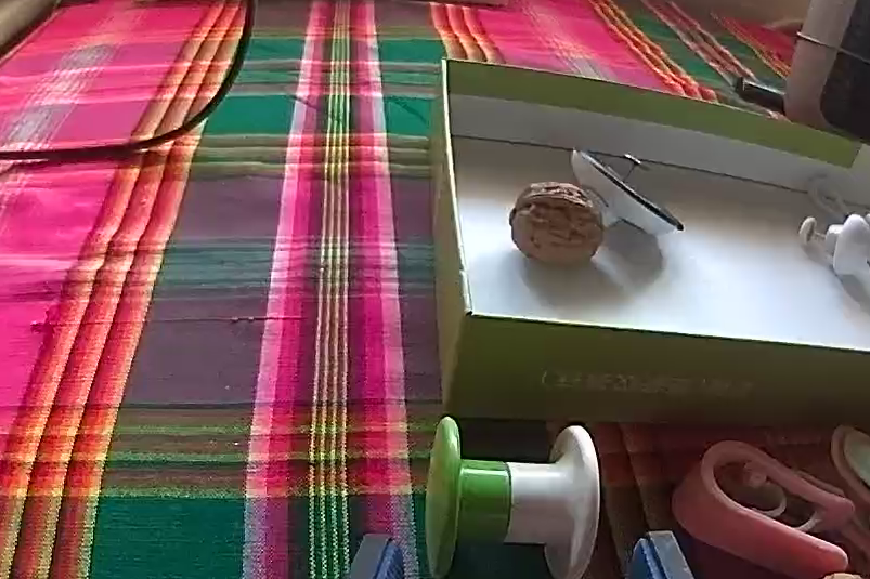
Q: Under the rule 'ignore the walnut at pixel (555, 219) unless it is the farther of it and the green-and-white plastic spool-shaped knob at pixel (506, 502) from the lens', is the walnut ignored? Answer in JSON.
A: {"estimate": "no"}
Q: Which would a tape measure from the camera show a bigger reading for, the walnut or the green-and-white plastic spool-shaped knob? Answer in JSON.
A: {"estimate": "the walnut"}
